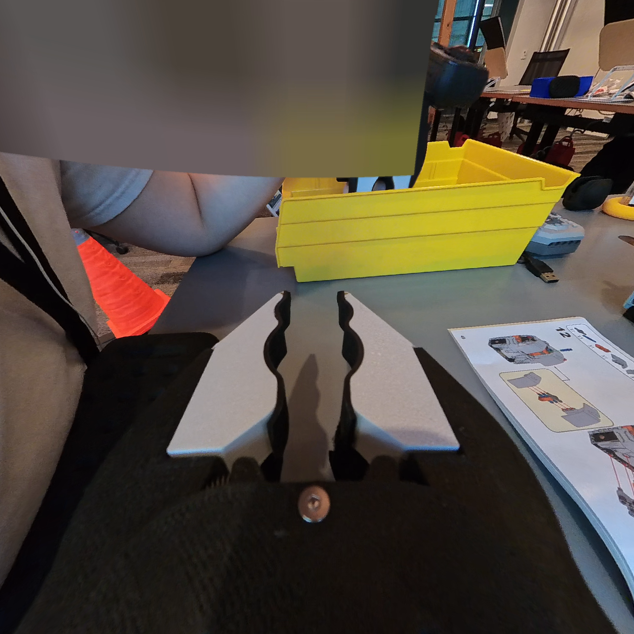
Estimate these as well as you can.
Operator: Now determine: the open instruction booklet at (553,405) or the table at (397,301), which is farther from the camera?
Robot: It's the table.
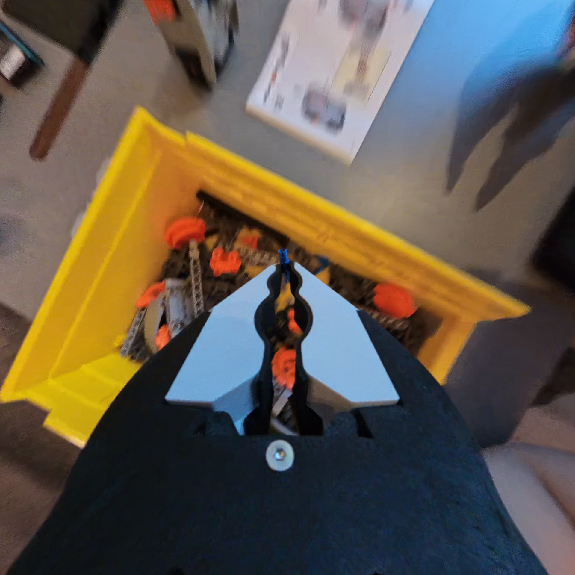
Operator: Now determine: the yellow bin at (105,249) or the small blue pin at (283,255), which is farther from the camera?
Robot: It's the yellow bin.
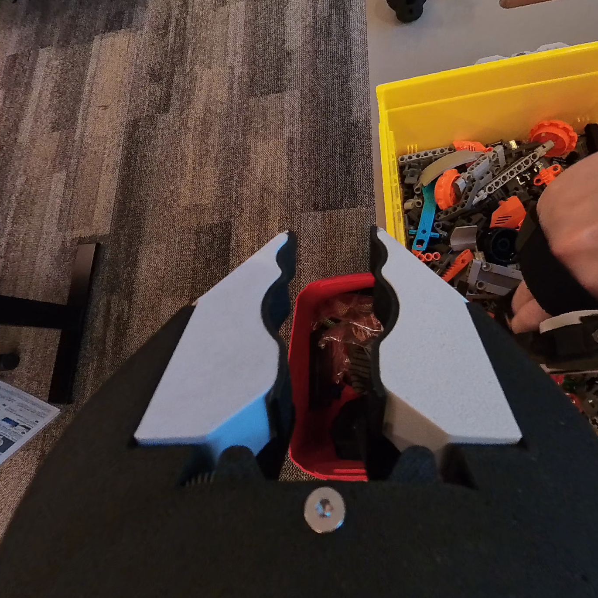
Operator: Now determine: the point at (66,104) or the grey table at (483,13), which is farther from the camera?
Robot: It's the point at (66,104).
